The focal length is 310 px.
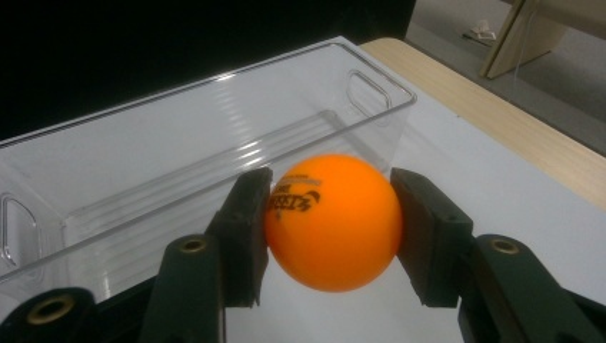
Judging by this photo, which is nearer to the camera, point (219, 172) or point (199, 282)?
point (199, 282)

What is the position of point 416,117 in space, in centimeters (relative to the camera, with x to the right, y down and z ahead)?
(11.7, -5.5, 31.7)

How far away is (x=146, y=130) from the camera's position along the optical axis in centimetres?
22.7

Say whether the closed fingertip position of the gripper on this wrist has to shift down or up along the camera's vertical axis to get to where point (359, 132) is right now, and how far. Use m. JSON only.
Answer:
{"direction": "up", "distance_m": 0.032}

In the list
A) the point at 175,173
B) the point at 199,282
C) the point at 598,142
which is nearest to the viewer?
the point at 199,282

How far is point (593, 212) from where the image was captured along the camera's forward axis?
0.810ft

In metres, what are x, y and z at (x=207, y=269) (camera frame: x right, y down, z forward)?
(-0.018, 0.018, 0.058)

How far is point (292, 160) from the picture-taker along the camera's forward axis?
0.19 meters

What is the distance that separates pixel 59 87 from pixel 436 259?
134.2 centimetres

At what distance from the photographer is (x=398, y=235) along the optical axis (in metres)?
0.08

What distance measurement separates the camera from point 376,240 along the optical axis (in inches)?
2.73

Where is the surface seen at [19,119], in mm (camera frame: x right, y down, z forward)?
(-980, -180, 1068)

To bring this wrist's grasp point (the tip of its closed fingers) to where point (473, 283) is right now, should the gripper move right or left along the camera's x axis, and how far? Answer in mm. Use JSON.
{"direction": "right", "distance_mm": 27}

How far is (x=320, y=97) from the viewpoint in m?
0.30

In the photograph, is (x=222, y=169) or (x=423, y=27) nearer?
(x=222, y=169)

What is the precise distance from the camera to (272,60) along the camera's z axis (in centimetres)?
24.7

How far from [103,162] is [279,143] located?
0.14 m

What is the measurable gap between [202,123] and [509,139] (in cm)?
31.0

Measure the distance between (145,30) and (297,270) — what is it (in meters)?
1.24

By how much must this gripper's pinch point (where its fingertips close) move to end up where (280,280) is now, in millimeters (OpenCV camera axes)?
(-23, 66, 95)

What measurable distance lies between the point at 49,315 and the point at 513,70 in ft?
6.72

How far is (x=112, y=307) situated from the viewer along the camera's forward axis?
6.0cm

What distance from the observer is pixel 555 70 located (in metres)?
1.65

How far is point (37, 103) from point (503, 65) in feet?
6.61

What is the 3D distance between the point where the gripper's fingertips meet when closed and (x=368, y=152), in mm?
127

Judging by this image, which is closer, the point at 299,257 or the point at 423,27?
the point at 299,257

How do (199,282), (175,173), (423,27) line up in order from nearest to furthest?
(199,282) → (175,173) → (423,27)
